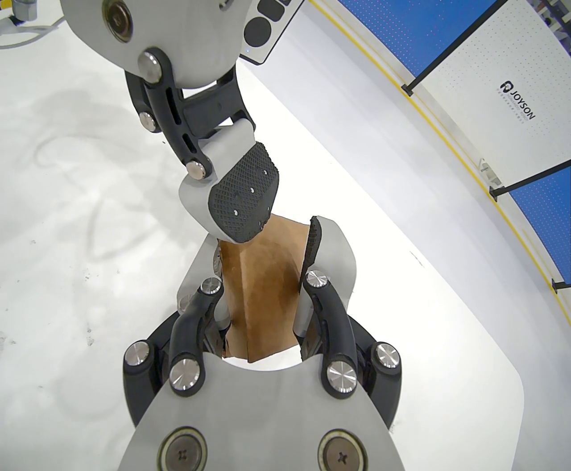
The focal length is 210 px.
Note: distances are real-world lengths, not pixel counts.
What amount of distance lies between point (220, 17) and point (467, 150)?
9.628 ft

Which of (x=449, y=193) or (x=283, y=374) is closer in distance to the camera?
(x=283, y=374)

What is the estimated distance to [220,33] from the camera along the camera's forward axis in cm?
6.9

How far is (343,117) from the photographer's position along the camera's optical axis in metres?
1.408

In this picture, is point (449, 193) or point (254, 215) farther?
point (449, 193)

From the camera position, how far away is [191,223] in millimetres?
224

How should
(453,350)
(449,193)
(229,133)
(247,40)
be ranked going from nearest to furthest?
1. (229,133)
2. (247,40)
3. (453,350)
4. (449,193)

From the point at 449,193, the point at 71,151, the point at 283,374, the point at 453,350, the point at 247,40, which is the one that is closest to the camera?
the point at 283,374

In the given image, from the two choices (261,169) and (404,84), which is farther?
(404,84)

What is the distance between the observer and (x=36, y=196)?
183 millimetres

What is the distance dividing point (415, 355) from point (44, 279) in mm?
410

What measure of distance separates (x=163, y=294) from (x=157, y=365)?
0.455 ft

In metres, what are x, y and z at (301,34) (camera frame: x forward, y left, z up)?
(1.549, -0.248, 1.522)

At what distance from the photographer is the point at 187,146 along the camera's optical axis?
8.2cm

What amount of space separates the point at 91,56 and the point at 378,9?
2595 mm

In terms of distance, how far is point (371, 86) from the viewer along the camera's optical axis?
1696 mm

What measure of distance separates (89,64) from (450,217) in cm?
211.4

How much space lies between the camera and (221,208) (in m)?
0.098

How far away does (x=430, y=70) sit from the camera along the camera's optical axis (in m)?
1.749

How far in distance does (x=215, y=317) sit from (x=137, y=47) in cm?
9.6

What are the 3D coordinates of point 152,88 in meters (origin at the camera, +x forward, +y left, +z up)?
(0.069, 0.039, 0.047)

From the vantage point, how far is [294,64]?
4.551 feet

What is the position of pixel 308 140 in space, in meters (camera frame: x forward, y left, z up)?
(0.317, -0.057, 0.137)
